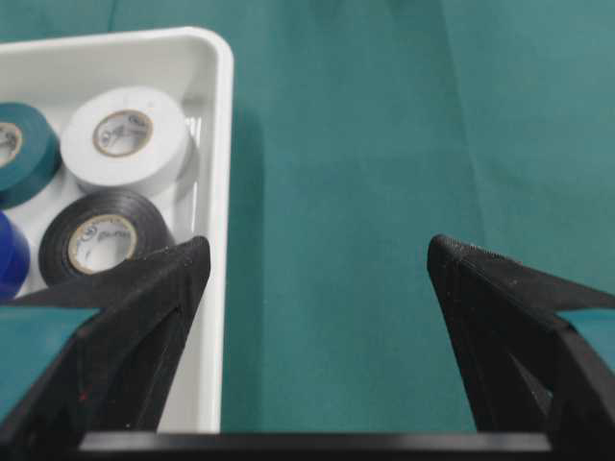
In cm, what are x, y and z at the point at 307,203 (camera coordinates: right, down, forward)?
(0.5, -1.3, 35.8)

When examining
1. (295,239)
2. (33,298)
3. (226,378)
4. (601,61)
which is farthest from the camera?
(601,61)

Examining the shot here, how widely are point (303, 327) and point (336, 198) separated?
0.269ft

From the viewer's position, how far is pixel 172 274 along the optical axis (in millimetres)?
132

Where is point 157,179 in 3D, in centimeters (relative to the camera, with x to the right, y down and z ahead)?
(-8.3, -2.8, 35.9)

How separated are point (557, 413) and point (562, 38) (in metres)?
0.372

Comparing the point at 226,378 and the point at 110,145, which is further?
the point at 110,145

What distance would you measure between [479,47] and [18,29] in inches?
13.17

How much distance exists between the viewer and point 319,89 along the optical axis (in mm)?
401

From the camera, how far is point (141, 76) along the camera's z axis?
0.396 metres

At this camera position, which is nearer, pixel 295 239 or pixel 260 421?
pixel 260 421

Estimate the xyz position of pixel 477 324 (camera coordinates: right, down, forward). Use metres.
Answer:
(0.040, 0.022, 0.136)

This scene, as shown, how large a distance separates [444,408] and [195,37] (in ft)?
0.840

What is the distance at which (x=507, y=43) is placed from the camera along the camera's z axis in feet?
1.335

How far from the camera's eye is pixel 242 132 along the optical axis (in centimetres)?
38.9

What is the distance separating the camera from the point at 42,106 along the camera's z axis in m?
0.408

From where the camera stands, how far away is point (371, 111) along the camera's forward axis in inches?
15.29

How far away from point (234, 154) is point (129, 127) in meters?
0.067

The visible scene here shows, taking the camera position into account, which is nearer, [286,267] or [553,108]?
[286,267]

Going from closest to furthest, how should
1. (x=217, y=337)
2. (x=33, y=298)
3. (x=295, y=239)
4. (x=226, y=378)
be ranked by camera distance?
(x=33, y=298), (x=217, y=337), (x=226, y=378), (x=295, y=239)

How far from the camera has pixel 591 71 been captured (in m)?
0.390

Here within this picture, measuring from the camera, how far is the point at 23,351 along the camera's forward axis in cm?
9.1

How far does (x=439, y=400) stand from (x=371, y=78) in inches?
8.31
